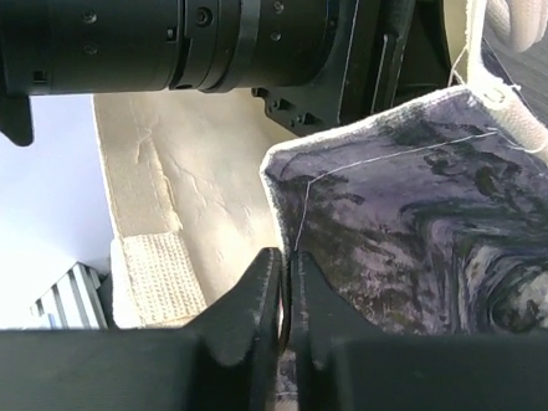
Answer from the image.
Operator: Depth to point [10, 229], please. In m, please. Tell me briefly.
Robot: Looking through the camera, point [10, 229] is about 0.54 m away.
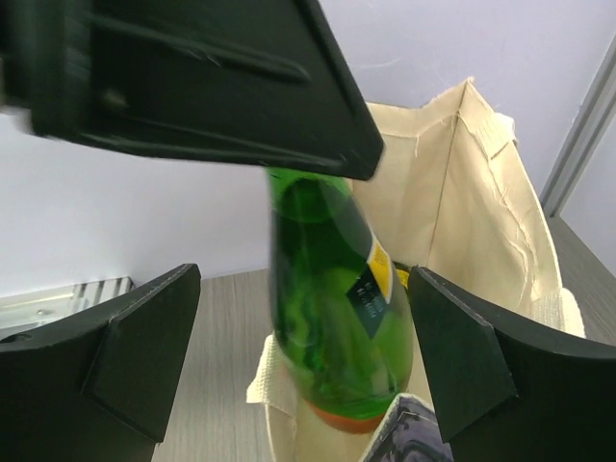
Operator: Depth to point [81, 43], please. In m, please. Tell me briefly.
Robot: Looking through the camera, point [81, 43] is about 0.07 m away.
